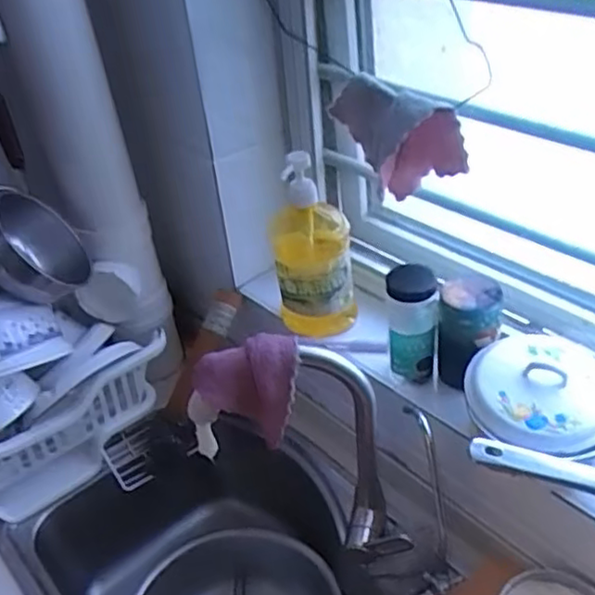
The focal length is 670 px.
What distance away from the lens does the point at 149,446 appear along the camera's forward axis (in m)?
1.02

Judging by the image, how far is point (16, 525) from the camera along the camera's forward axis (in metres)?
0.94

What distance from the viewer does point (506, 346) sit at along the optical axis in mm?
760

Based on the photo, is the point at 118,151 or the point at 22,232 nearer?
the point at 22,232

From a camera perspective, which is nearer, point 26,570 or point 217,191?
point 26,570

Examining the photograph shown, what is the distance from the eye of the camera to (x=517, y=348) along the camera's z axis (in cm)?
74.8

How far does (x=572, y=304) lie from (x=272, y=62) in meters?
0.50

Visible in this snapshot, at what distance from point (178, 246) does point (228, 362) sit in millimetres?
619

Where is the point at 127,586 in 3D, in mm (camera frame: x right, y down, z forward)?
(-277, 470, 1058)

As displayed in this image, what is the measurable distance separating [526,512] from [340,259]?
0.39m

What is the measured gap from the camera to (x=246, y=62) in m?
0.98

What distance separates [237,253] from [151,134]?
0.899 feet

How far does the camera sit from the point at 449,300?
2.534ft

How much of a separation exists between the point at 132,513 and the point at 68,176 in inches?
23.85

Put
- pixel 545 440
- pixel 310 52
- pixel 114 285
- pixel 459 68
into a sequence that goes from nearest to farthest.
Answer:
pixel 545 440
pixel 459 68
pixel 310 52
pixel 114 285

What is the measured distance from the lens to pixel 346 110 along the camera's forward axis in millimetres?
820

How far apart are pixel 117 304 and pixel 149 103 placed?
30.3 centimetres

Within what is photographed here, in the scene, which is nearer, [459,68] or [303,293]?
[459,68]

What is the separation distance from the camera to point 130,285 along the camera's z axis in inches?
40.45

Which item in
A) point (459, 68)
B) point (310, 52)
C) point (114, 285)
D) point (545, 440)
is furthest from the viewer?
point (114, 285)

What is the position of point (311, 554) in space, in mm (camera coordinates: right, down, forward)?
(22, 393, 1002)

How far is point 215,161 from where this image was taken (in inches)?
38.55

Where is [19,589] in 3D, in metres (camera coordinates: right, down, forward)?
(-0.392, 0.413, 0.915)
